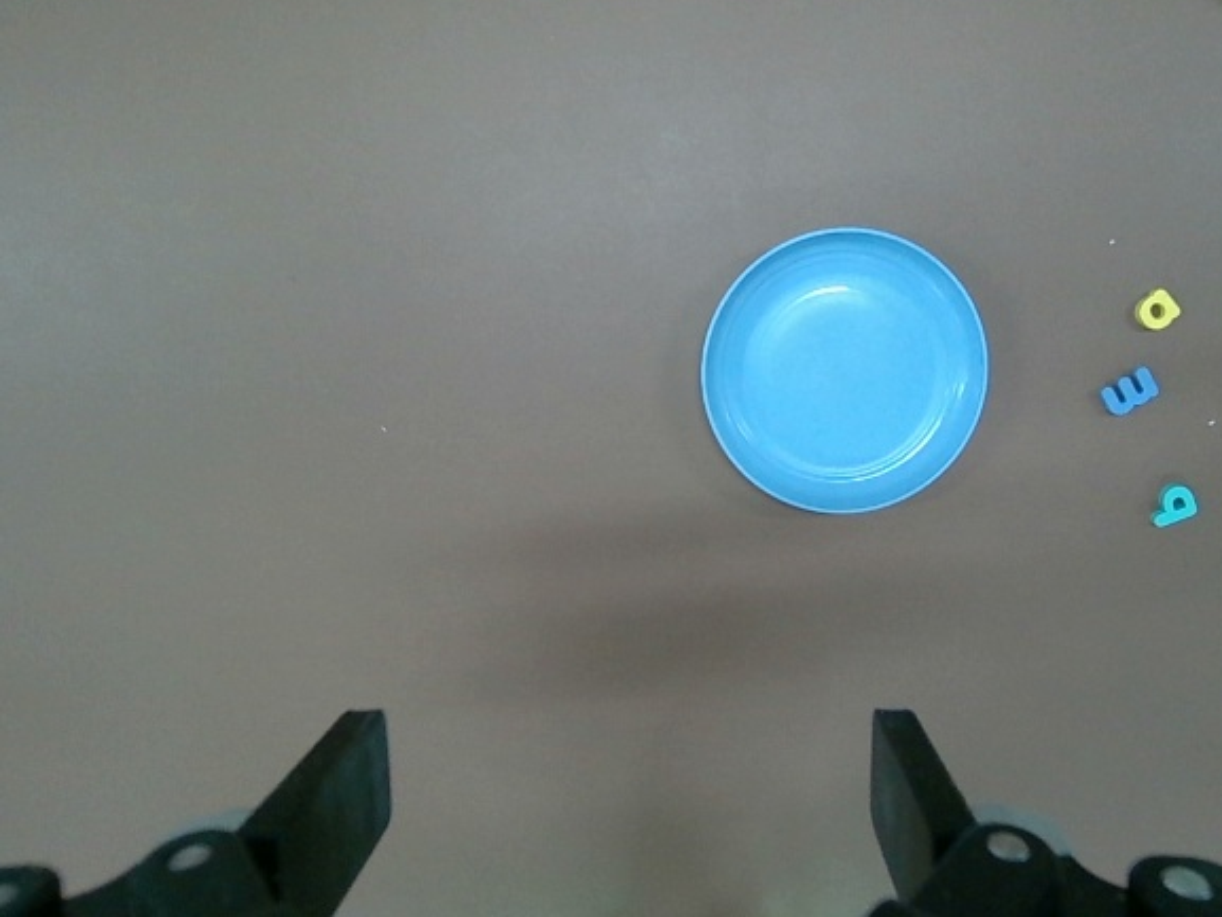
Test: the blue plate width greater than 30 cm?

No

